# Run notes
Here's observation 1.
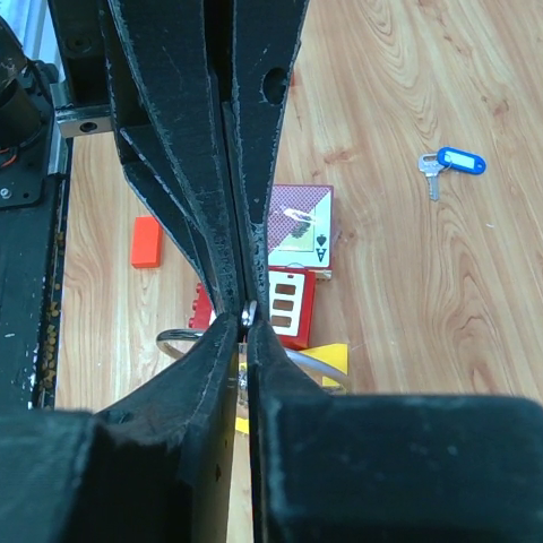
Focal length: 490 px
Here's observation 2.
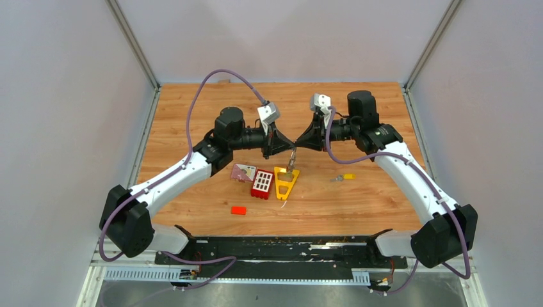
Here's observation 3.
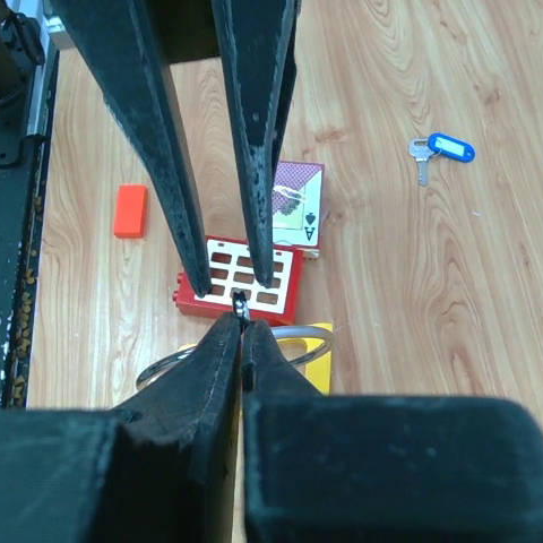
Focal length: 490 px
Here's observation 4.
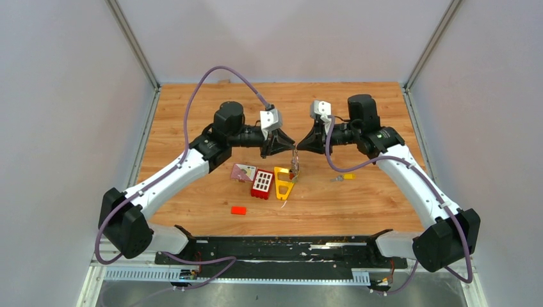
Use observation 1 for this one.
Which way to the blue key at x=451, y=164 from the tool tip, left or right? Right.
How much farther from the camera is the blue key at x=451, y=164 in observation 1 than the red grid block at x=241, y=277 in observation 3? 8.0cm.
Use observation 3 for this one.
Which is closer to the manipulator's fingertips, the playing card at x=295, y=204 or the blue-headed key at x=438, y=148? The playing card.
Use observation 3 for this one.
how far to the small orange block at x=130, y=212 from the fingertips 32.7cm.
